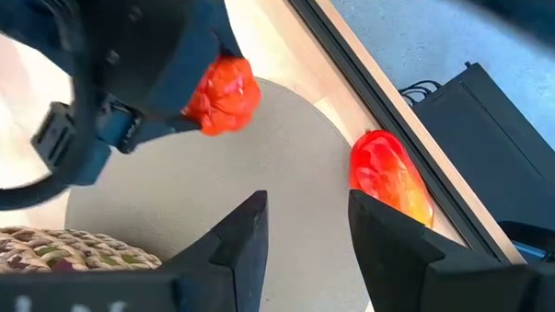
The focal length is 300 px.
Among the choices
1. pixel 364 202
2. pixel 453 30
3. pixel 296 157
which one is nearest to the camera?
pixel 364 202

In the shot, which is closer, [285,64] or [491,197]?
[285,64]

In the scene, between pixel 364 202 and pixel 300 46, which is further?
pixel 300 46

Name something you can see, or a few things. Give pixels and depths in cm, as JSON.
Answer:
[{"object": "red-orange pepper", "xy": [387, 178], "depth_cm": 26.4}]

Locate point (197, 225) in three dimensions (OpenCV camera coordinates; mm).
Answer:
(-92, 79, 342)

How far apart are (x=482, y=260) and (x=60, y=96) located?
475mm

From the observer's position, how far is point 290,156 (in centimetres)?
33.1

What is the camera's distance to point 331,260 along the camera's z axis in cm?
31.4

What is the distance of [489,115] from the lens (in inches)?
23.56

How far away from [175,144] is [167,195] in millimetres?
60

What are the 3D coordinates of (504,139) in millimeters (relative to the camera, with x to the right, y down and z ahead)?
(461, -34, 590)

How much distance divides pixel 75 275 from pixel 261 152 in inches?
11.92

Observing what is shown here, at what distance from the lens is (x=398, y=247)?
0.072 metres

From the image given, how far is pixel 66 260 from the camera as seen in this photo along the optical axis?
233 mm

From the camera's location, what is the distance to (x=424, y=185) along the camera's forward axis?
274 millimetres

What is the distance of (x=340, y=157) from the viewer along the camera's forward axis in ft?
1.057

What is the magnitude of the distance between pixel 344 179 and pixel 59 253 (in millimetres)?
266

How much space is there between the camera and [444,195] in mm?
293
